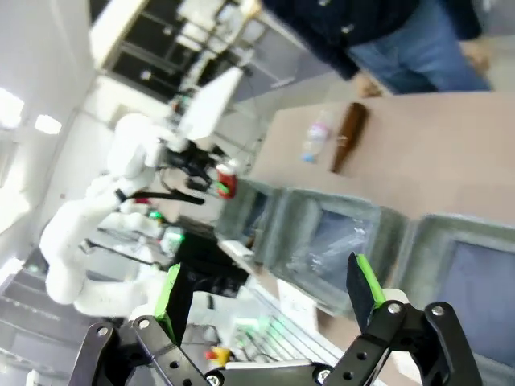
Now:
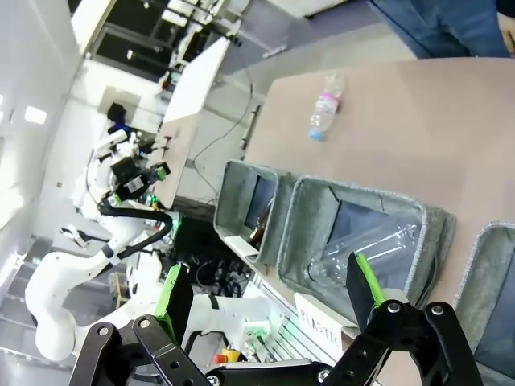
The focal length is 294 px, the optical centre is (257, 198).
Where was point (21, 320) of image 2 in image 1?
[13, 321]
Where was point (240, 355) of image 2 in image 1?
[229, 351]
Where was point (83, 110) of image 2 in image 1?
[92, 125]
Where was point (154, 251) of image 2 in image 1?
[154, 263]
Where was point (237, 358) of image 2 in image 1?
[227, 354]
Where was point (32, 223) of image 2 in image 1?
[32, 232]
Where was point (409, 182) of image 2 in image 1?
[377, 194]
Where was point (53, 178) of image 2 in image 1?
[57, 189]
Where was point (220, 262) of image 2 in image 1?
[217, 280]
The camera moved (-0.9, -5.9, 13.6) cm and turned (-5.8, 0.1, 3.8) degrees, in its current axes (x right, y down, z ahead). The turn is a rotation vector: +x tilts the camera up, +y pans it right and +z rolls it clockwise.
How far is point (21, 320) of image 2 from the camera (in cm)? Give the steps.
Match in image 1: (13, 321)
Lens distortion: too large to triangulate
Depth ≈ 251.5 cm
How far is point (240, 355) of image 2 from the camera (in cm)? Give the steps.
Match in image 1: (229, 351)
Lens distortion: too large to triangulate
Depth ≈ 90.8 cm
